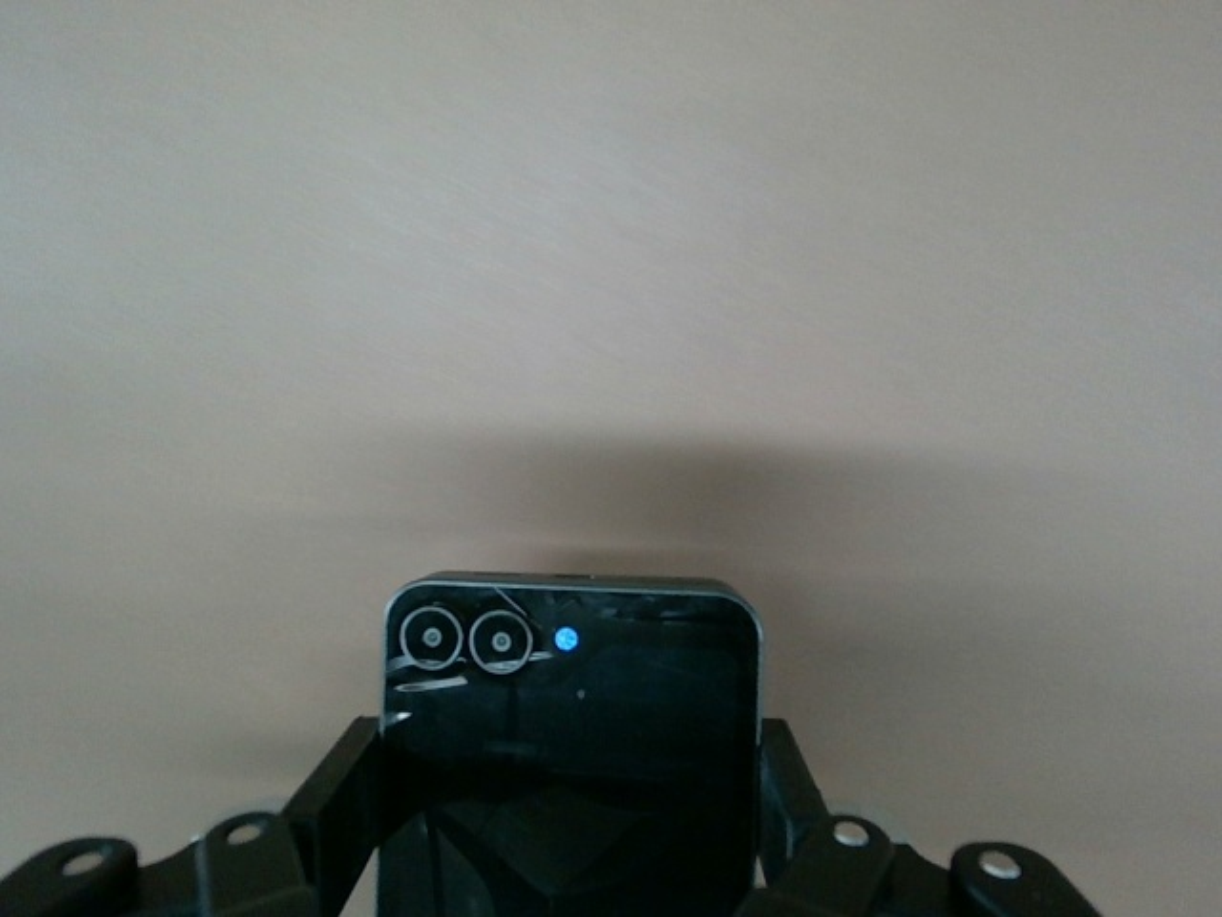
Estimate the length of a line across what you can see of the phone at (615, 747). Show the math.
Physical size ≈ 7.0 cm
Edge pixels: (385, 743), (757, 751)
Size in pixels = √((757 - 385)² + (751 - 743)²) = 372 px
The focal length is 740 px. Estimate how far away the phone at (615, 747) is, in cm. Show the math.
Depth = focal length · physical size / size in pixels = 740 · 7.0 / 372 = 13.9 cm
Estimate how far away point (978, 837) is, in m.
0.247
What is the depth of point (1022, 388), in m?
0.223
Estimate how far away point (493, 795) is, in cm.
13.9
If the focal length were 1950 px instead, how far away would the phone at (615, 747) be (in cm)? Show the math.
Depth = focal length · physical size / size in pixels = 1950 · 7.0 / 372 = 36.7 cm
